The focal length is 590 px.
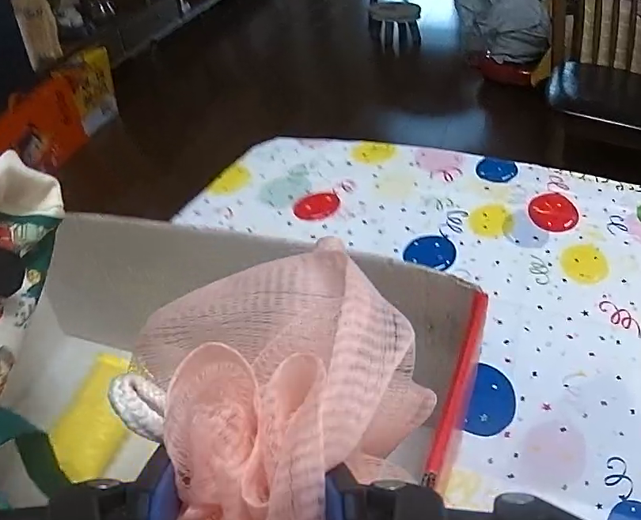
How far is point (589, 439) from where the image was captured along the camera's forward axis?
0.994ft

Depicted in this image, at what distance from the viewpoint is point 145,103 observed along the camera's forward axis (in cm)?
248.9

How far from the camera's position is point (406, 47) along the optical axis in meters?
2.75

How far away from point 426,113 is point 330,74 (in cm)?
56.8

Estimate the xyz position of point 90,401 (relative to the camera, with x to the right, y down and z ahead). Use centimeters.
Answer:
(-14.2, 8.7, 34.0)

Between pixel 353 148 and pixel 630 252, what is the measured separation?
0.27m

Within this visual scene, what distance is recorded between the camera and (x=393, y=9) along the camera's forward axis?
2774 mm

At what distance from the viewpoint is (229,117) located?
227.5 centimetres

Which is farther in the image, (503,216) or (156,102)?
(156,102)

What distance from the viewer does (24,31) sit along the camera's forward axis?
203.1 cm

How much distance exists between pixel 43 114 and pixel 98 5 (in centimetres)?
85.8

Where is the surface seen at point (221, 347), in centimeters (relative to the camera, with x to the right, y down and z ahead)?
(-2.5, 2.2, 14.6)

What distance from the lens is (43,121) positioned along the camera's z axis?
198.9 centimetres

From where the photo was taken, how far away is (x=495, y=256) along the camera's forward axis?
0.43 meters

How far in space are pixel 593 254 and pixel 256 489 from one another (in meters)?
0.38

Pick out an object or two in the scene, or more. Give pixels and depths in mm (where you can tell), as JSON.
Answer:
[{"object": "pink mesh bath pouf", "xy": [270, 408]}, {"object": "open box", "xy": [460, 384], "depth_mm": 219}, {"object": "tablecloth", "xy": [618, 273], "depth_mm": 406}]

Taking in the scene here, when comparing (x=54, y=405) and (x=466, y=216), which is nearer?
(x=54, y=405)
